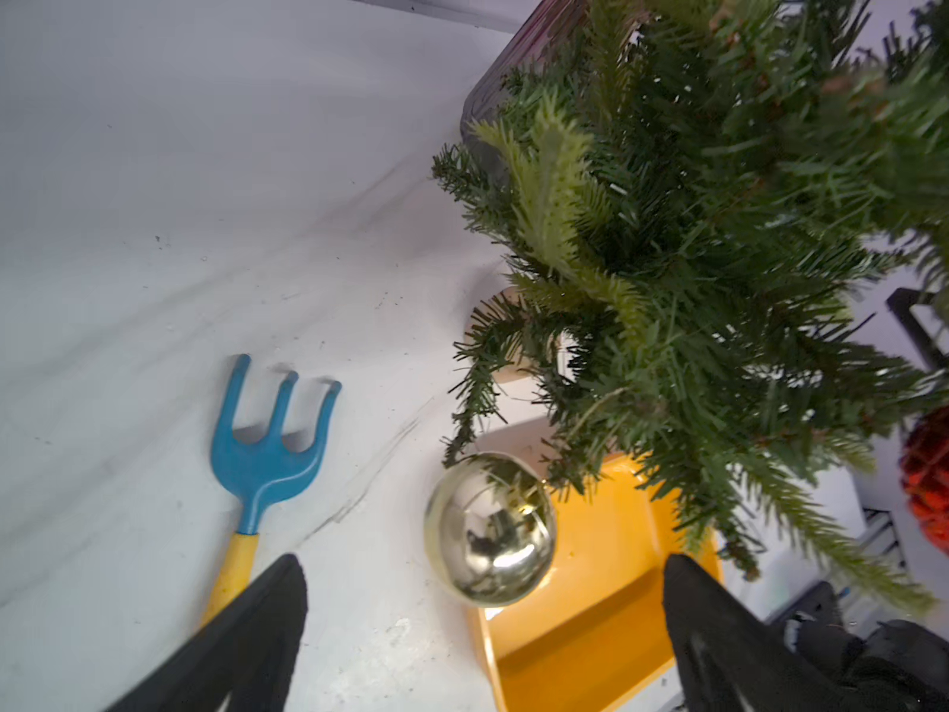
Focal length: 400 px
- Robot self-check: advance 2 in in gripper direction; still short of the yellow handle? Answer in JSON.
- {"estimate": true}
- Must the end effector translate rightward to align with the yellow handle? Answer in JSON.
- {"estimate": false}
